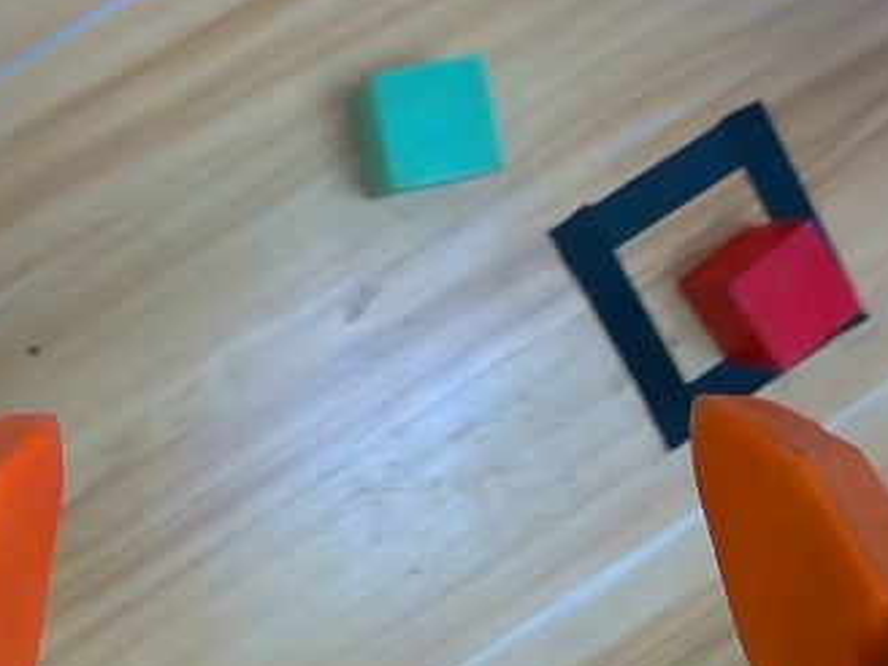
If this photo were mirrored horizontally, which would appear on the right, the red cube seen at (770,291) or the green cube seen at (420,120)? the green cube
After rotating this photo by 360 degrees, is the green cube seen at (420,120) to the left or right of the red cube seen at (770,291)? left
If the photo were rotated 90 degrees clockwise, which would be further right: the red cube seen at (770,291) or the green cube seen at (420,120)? the green cube
